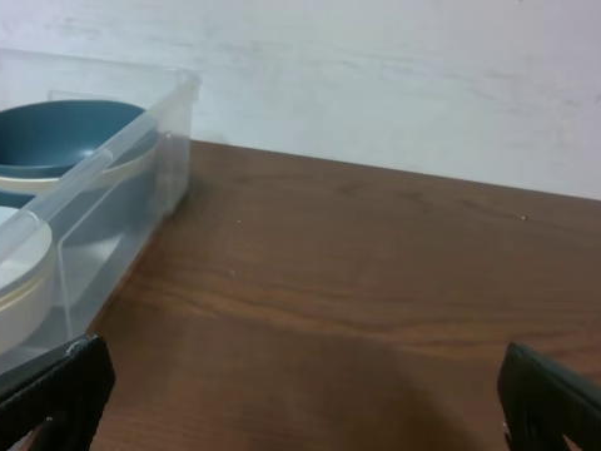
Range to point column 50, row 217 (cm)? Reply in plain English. Point column 50, row 217 appears at a camera distance of 21.2 cm.
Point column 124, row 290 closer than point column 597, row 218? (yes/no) Yes
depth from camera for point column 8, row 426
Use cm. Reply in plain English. The picture puts point column 8, row 426 at a depth of 6.5 cm.
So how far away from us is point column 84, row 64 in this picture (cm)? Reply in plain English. Point column 84, row 64 sits 45.1 cm from the camera.
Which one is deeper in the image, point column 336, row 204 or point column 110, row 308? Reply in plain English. Looking at point column 110, row 308 and point column 336, row 204, the one further back is point column 336, row 204.
